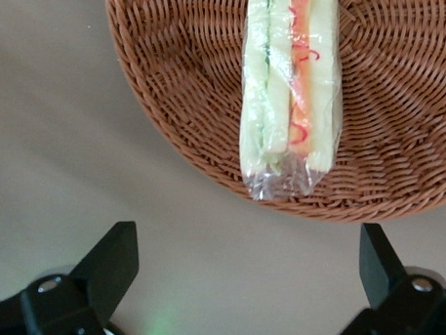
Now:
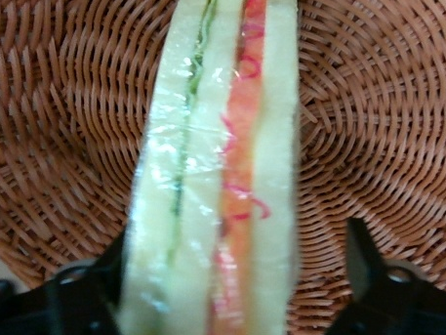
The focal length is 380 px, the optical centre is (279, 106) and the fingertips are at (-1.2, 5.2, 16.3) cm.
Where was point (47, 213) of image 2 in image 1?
[184, 105]
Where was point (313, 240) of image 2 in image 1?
[364, 115]
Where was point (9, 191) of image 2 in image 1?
[163, 90]
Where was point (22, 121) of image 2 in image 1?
[166, 45]
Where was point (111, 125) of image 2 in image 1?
[219, 44]
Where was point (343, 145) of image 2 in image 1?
[376, 35]
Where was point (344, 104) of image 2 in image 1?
[373, 4]
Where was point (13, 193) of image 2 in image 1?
[165, 91]
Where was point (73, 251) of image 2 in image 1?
[202, 131]
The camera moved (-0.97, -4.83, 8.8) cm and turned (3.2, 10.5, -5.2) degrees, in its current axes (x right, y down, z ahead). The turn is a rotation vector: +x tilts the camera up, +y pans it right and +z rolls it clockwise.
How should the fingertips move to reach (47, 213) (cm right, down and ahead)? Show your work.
Match in image 1: (184, 105)
Lens distortion: small
Corrected for the turn = (184, 105) rotated by (-3.2, -10.5, 5.2) degrees = (105, 114)
Disparity in y = 114 − 213 = -99 px
Pixels from centre = 114 − 106 = 8 px
Depth = (focal length × move down − pixels from centre × move ahead) ÷ disparity = (380 × (-4.83) − 8 × 8.8) ÷ (-99) = (-1835.4 − 70.4) ÷ (-99) = -1905.8 ÷ (-99) = 19.3 cm
Right of the camera = (x − centre x) × depth ÷ focal length = (47 − 279) × 19.3 ÷ 380 = -11.8 cm
Down from the camera = (y − centre y) × depth ÷ focal length = (213 − 106) × 19.3 ÷ 380 = 5.4 cm
From the fingertips = (right, down, depth) − fingertips = (-11.8, 5.4, 19.3) − (-1.2, 5.2, 16.3) = (-10.6, 0.2, 3.0) cm
Between the fingers? no
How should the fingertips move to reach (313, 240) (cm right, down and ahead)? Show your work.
Match in image 1: (364, 115)
Lens distortion: small
Corrected for the turn = (364, 115) rotated by (-3.2, -10.5, 5.2) degrees = (291, 140)
Disparity in y = 140 − 240 = -100 px
Pixels from centre = 140 − 106 = 34 px
Depth = (focal length × move down − pixels from centre × move ahead) ÷ disparity = (380 × (-4.83) − 34 × 8.8) ÷ (-100) = (-1835.4 − 299.2) ÷ (-100) = -2134.6 ÷ (-100) = 21.3 cm
Right of the camera = (x − centre x) × depth ÷ focal length = (313 − 279) × 21.3 ÷ 380 = 1.9 cm
Down from the camera = (y − centre y) × depth ÷ focal length = (240 − 106) × 21.3 ÷ 380 = 7.5 cm
From the fingertips = (right, down, depth) − fingertips = (1.9, 7.5, 21.3) − (-1.2, 5.2, 16.3) = (3.1, 2.3, 5.0) cm
Between the fingers? no
